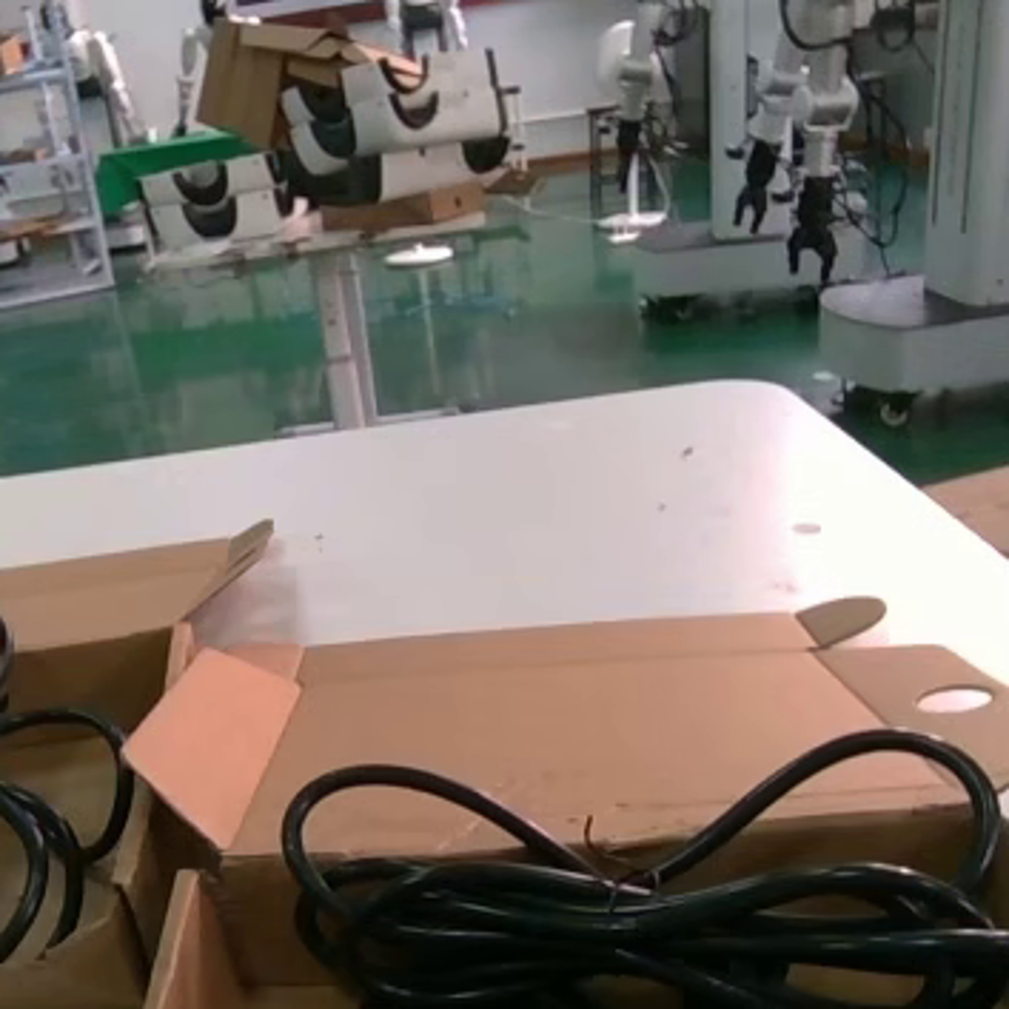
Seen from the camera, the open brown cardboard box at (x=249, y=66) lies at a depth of 1711 mm.
